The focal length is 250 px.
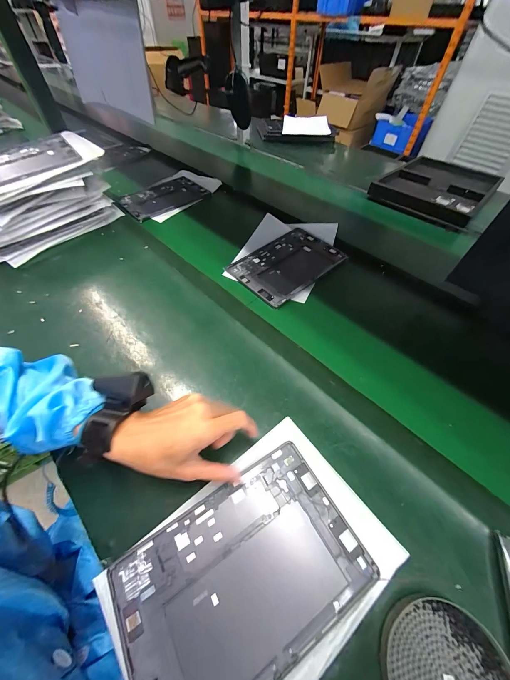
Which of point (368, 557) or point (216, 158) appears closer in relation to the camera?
point (368, 557)

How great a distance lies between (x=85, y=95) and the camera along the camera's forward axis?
1052 mm

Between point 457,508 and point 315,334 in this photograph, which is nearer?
point 457,508

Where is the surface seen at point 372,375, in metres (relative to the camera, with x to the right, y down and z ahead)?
(0.196, 0.060, 0.412)

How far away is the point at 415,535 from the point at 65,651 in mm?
384

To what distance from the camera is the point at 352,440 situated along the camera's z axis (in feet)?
1.16

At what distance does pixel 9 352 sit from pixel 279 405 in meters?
0.36

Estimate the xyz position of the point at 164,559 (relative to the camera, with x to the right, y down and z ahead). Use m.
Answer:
(-0.103, 0.250, 0.282)

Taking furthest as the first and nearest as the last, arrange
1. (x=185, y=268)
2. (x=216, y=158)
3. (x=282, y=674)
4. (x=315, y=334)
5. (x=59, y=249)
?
(x=216, y=158), (x=59, y=249), (x=185, y=268), (x=315, y=334), (x=282, y=674)

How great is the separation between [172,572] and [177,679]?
0.252ft

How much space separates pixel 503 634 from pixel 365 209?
0.93m

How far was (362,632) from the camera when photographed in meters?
0.25

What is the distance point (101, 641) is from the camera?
1.005ft

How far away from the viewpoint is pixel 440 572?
0.887 feet

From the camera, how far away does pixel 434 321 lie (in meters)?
0.59

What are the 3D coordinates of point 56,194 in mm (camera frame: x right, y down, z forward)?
(-475, -348, 594)

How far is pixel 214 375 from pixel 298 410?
149 mm

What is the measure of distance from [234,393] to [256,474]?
0.12 metres

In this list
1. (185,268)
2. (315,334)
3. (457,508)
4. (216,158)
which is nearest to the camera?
(457,508)

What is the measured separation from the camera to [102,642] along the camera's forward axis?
306 mm

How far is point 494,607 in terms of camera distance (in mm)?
254

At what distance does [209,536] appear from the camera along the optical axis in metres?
0.29

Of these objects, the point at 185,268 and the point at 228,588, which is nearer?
the point at 228,588
